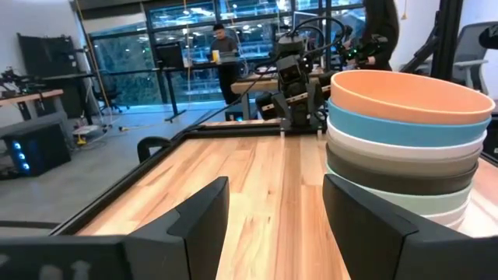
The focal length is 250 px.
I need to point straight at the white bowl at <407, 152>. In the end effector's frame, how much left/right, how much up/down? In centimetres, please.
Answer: right 12.4 cm and down 2.6 cm
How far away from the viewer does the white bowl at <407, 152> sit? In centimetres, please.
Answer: around 21.5 cm
